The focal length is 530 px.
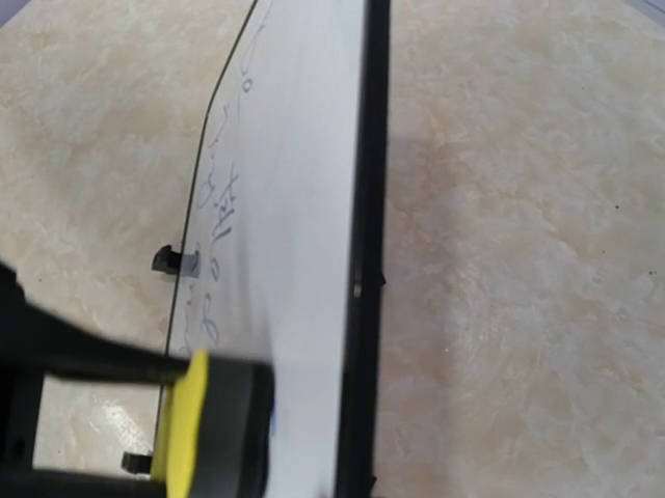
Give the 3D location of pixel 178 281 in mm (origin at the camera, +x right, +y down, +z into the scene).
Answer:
(-110, 24, 383)

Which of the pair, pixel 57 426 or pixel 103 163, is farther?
pixel 103 163

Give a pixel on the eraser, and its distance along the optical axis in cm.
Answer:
(192, 425), 11.8 cm

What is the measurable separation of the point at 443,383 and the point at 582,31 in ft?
1.023

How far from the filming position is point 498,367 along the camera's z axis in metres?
0.330

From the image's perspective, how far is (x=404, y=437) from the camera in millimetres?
328

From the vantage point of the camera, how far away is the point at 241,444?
12.0 centimetres

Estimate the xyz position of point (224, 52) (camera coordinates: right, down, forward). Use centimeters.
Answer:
(-9.6, -18.4, 47.5)

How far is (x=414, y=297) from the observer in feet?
1.175

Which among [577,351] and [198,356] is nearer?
[198,356]

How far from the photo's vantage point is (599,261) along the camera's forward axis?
1.109ft

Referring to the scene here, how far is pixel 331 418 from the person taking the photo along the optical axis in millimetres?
95

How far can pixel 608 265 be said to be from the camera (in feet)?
1.102

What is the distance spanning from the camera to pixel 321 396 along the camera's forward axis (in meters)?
0.100

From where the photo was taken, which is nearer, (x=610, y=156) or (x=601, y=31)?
(x=610, y=156)

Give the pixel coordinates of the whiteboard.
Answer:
(301,208)

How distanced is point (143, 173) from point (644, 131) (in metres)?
0.410

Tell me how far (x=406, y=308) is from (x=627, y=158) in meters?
0.199

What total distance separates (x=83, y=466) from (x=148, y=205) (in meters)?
0.216
